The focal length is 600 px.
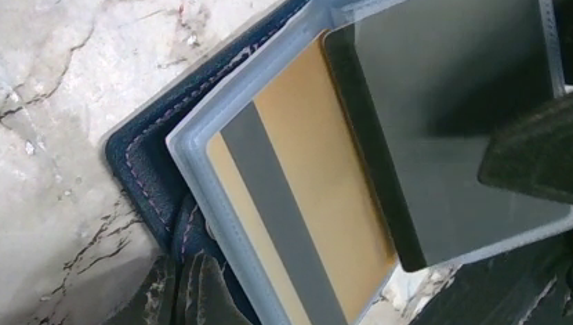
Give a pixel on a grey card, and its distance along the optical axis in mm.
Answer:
[445,90], 167 mm

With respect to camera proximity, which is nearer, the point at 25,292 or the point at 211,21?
the point at 25,292

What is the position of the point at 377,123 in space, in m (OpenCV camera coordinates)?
(0.025, -0.011, 0.172)

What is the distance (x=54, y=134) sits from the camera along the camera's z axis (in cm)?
12.3

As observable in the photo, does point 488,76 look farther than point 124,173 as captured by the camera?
Yes

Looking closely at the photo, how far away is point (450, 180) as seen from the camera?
18.0cm

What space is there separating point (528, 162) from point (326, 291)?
0.066m

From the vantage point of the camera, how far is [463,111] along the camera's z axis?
0.170 m

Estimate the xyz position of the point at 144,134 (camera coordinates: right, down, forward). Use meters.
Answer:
(-0.033, -0.006, 0.137)

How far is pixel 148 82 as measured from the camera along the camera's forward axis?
138 mm

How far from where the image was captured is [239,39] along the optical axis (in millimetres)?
155

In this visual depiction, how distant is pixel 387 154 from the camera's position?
17.6 centimetres

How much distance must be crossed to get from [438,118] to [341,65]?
0.102 ft

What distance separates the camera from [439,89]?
16.7cm

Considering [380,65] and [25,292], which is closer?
[25,292]

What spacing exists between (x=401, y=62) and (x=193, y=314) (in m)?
0.094

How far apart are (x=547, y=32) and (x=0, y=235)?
5.53 inches

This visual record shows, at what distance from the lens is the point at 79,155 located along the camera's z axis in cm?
12.8
